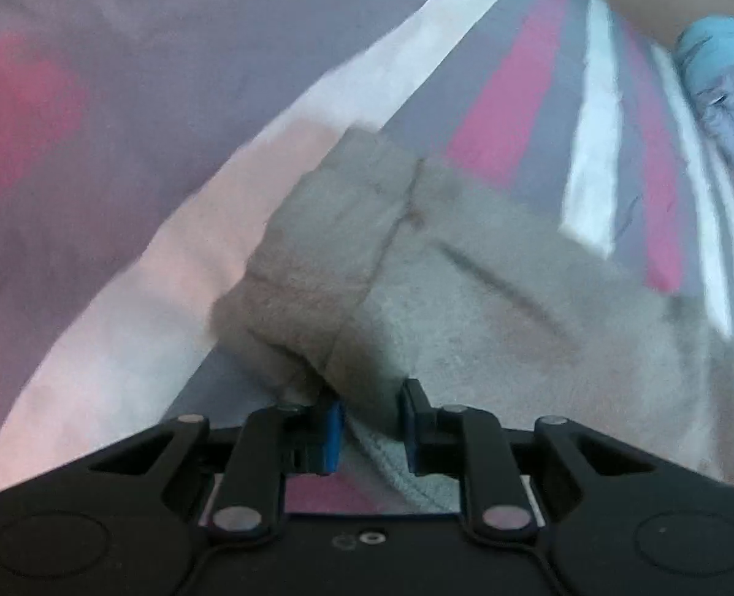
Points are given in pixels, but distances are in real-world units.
distance from pixel (571,458) to pixel (570,249) is roughly 9.0 in
Between pixel (602,178) and pixel (378,202), the nearer to the camera turns out to be pixel (378,202).
The z-distance from the camera to pixel (571,458) is 3.0 in.
The camera is separated from pixel (570,249) by 10.9 in.
The depth of pixel (149,15) is 9.6 in.
The z-distance from the camera to pixel (171,234) is 7.5 in.
Pixel (602,178) lies at a distance from pixel (149,15) of about 15.7 in.
